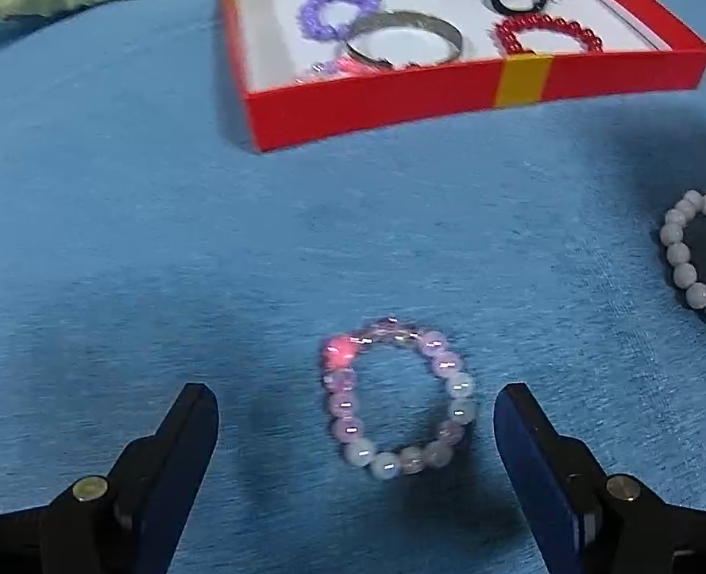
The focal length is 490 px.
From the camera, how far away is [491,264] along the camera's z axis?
164 mm

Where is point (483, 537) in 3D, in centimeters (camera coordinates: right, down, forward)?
(3.6, 7.0, 11.9)

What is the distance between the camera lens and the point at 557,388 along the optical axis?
0.457 ft

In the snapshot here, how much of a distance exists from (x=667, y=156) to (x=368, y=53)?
163 mm

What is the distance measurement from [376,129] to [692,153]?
0.524ft

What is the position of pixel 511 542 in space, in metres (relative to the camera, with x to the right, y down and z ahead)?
(0.044, 0.072, 0.118)

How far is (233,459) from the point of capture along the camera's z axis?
0.133 meters

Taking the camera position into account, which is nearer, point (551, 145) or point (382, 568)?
point (382, 568)

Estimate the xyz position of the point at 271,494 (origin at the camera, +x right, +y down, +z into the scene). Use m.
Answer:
(-0.023, 0.058, 0.128)

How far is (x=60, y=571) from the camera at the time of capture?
5.3 centimetres

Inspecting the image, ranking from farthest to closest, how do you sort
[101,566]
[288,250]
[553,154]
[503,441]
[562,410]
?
[553,154] → [288,250] → [562,410] → [503,441] → [101,566]

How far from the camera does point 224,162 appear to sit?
202 millimetres

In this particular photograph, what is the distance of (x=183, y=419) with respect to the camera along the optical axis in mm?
98

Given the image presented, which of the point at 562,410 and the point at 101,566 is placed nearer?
the point at 101,566

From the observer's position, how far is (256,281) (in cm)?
16.6

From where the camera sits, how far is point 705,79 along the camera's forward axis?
0.774 ft

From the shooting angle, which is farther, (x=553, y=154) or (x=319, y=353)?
(x=553, y=154)

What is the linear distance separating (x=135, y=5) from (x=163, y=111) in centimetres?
19.7

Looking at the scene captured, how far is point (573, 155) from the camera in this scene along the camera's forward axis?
192 mm

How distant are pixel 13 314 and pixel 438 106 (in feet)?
0.664

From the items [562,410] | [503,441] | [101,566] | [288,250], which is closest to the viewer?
[101,566]

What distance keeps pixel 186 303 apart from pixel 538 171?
14.7 centimetres

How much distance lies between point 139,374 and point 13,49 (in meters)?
0.378
